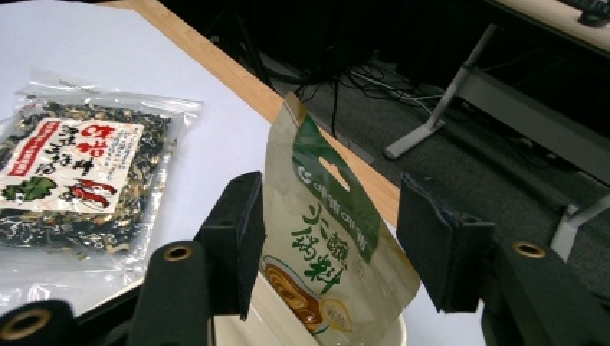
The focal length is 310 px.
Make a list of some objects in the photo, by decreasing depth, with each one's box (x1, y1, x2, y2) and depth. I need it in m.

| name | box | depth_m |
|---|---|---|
| gray metal desk | [384, 0, 610, 261] | 1.261 |
| black computer mouse | [578, 10, 610, 27] | 0.818 |
| clear plastic seaweed bag | [0, 69, 203, 309] | 0.298 |

